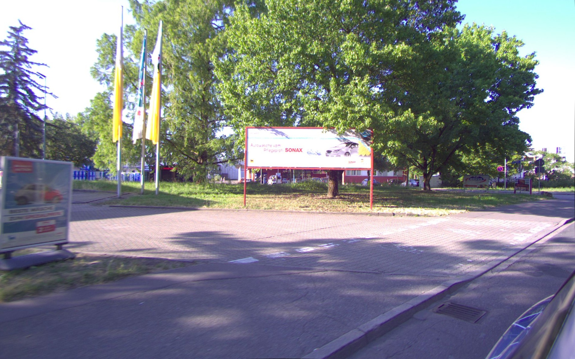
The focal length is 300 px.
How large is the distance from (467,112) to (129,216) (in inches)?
716

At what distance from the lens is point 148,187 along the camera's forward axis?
18257mm

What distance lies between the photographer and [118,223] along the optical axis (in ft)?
27.7

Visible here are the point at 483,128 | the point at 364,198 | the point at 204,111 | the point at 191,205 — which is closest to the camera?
the point at 191,205

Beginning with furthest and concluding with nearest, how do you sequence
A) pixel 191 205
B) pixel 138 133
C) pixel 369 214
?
1. pixel 138 133
2. pixel 191 205
3. pixel 369 214

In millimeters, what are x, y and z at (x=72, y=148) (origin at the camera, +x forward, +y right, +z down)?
(27567, -19600, -2453)

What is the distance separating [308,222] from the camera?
896 cm

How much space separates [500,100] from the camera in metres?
18.2

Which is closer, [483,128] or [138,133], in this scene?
[138,133]

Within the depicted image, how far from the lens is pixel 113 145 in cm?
1665

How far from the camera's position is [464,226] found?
354 inches

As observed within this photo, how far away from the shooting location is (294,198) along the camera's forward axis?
15.2m

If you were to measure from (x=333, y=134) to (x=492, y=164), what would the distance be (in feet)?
128

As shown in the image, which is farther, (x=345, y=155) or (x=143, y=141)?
(x=143, y=141)

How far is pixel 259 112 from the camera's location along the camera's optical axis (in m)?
12.7

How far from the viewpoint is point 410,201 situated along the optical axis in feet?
48.0

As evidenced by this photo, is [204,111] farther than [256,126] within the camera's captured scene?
Yes

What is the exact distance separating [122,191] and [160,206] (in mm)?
7487

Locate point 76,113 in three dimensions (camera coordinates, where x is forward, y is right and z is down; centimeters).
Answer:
(1739, -1212, -353)

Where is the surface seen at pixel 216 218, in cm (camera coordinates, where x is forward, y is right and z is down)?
(938, -212, 130)

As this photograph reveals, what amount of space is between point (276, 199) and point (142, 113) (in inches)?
357

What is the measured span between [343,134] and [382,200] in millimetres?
4838

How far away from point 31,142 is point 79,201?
18.2m
